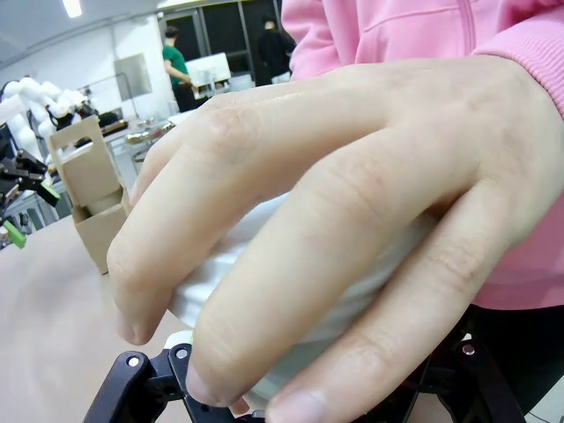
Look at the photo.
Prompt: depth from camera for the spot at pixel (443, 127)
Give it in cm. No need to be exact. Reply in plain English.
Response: The camera is separated from the spot at pixel (443, 127) by 7 cm.

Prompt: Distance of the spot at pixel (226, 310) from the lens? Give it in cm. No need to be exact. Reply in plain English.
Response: The spot at pixel (226, 310) appears at a camera distance of 6 cm.

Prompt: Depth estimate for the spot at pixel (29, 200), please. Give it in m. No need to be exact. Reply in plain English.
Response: The range from the camera to the spot at pixel (29, 200) is 1.56 m.

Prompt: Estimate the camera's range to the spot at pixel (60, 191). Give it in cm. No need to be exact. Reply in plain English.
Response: From the viewpoint of this photo, the spot at pixel (60, 191) is 167 cm away.

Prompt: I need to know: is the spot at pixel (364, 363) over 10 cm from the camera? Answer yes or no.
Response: No

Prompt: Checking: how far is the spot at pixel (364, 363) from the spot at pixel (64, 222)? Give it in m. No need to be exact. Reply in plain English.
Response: The Euclidean distance from the spot at pixel (364, 363) to the spot at pixel (64, 222) measures 0.82 m.

